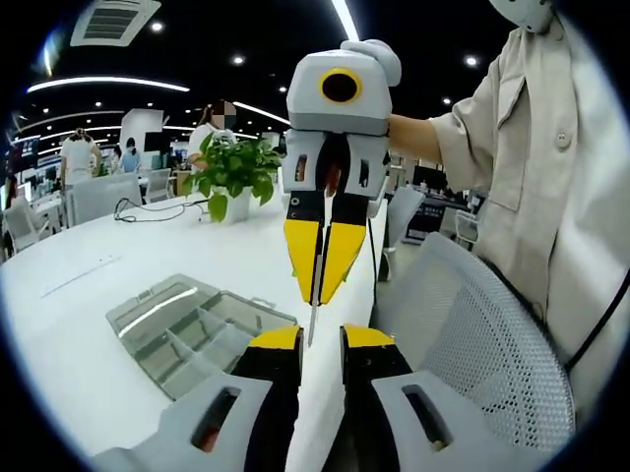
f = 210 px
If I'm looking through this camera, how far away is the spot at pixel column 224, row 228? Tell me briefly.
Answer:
Approximately 61.5 cm.
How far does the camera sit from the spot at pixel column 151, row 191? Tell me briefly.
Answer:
Close to 207.6 cm.
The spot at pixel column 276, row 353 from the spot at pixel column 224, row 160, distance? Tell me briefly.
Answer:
~65.9 cm
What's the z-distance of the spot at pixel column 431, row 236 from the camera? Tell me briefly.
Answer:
28.0 cm, roughly.
